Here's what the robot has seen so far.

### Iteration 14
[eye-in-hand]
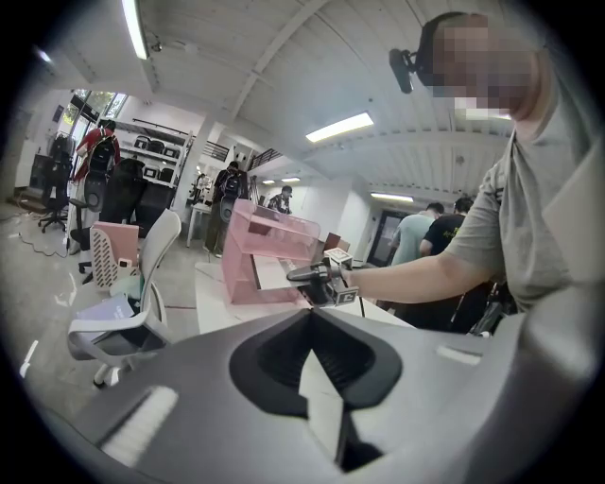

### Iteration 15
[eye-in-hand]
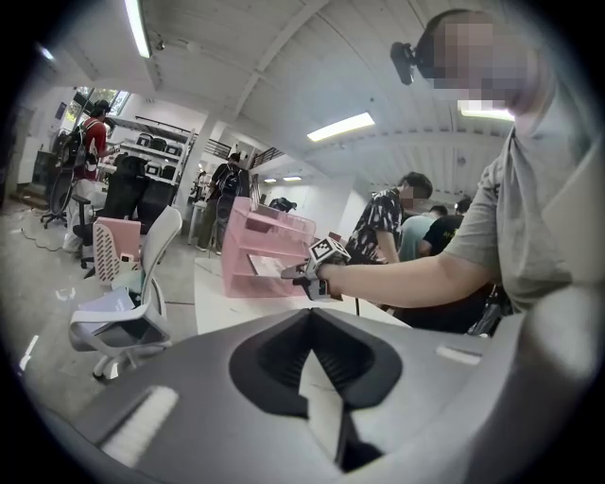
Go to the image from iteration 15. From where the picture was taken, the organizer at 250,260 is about 38 cm away.
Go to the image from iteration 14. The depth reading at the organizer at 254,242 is 35 cm.
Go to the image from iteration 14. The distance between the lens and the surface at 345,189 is 385 cm.
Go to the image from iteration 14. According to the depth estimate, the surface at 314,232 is 47 cm from the camera.
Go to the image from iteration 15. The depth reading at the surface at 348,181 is 380 cm.
